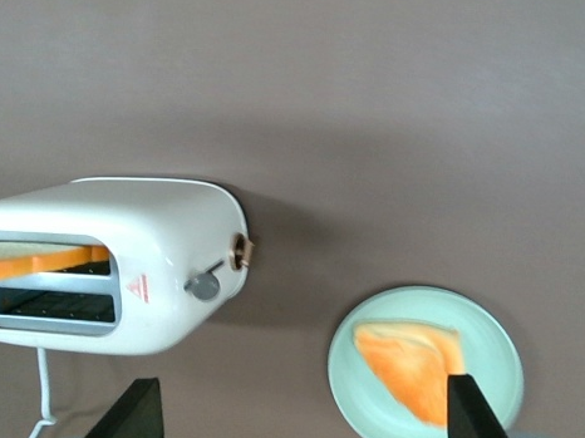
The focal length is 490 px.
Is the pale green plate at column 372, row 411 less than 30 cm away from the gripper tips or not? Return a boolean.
False
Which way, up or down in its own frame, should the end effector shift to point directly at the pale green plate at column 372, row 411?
Down
